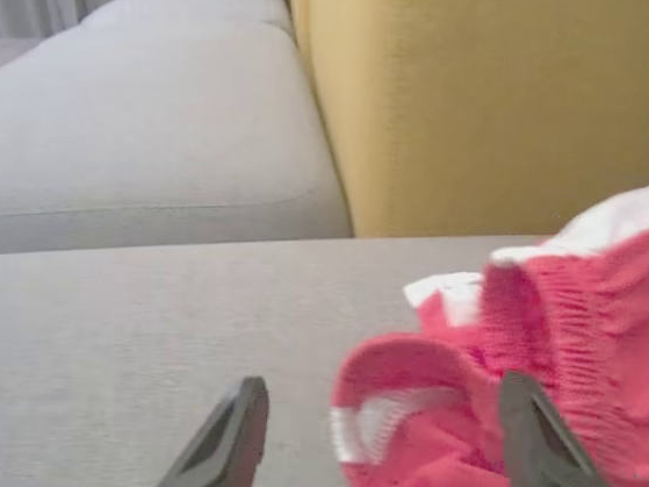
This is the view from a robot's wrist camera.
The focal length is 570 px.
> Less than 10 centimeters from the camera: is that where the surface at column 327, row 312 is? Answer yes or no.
No
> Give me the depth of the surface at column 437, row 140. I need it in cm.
Approx. 52.7 centimeters
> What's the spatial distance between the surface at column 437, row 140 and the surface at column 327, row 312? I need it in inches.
Approx. 9.9 inches
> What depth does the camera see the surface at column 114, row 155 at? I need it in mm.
Approx. 655 millimeters
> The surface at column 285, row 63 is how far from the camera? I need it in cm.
Approx. 115.4 centimeters
